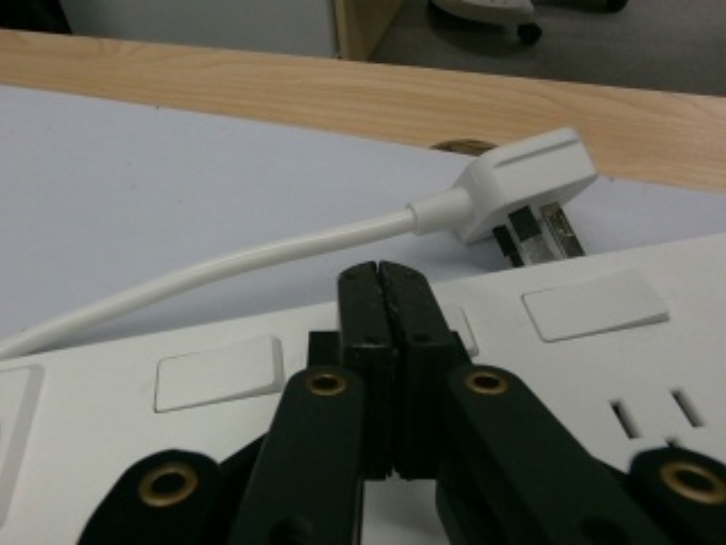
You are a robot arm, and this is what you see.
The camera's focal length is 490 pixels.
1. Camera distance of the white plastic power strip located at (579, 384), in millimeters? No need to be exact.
about 105 millimetres
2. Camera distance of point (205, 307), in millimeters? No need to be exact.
about 157 millimetres
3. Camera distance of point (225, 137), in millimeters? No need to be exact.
about 215 millimetres
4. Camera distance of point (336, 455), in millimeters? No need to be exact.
about 56 millimetres
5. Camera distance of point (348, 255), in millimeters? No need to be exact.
about 168 millimetres
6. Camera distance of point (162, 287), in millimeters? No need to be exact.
about 138 millimetres
